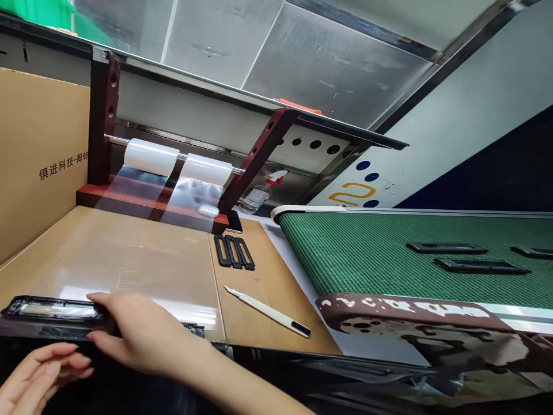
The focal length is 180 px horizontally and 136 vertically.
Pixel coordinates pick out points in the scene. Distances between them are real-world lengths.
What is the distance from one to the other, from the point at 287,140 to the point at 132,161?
0.505 meters

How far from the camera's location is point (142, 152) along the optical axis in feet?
1.014

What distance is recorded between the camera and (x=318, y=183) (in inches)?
31.06

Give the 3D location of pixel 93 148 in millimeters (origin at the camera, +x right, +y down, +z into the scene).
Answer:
(-374, -175, 266)

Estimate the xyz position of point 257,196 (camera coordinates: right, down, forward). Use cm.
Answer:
(-6.5, -5.1, 70.7)

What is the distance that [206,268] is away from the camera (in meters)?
0.359

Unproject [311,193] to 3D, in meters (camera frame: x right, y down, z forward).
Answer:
(0.117, -0.071, 0.817)

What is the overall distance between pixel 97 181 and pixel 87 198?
0.065 m

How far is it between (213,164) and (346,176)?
58.0 cm

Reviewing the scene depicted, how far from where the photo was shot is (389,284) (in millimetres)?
424

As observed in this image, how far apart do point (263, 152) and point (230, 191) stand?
14.6 cm

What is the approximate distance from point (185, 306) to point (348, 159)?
0.729m

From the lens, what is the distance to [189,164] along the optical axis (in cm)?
37.4

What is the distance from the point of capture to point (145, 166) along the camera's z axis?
332mm

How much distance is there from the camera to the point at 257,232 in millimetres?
624

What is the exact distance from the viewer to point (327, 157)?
0.753 metres

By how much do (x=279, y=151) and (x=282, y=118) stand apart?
0.278m

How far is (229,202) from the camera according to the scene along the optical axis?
49.5cm
